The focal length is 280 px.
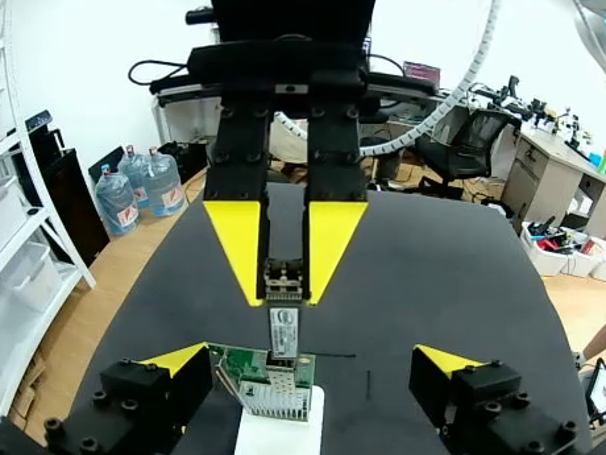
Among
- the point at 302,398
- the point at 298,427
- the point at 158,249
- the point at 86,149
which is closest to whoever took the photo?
the point at 302,398

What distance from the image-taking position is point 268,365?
0.133 metres

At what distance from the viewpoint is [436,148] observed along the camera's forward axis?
5.228ft

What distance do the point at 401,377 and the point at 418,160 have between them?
2.590 metres

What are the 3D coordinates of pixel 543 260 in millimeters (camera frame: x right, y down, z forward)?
(1504, 173, 1243)

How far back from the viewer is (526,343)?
0.876ft

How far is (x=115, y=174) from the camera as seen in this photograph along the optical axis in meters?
1.558

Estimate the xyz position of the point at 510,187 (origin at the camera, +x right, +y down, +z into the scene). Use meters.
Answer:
(1.489, -0.316, 1.579)

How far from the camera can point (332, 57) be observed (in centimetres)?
10.6

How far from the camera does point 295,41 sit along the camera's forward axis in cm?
10.4

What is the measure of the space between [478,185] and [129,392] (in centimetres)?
280.4

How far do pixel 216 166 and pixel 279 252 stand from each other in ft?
1.077

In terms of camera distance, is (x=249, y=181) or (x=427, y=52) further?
(x=427, y=52)

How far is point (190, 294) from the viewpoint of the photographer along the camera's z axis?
353 mm

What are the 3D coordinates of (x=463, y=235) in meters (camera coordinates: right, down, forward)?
(0.299, 0.010, 0.457)

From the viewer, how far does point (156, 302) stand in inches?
13.32

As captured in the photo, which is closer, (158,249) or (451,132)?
(158,249)

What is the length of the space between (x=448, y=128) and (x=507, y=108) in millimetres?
858

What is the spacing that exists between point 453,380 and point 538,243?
188.0cm

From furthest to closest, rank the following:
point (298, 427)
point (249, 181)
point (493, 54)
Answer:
point (493, 54) → point (298, 427) → point (249, 181)

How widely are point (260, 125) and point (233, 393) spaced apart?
0.585 feet

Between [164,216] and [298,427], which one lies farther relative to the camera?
[164,216]

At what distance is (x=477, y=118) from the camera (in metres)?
1.321
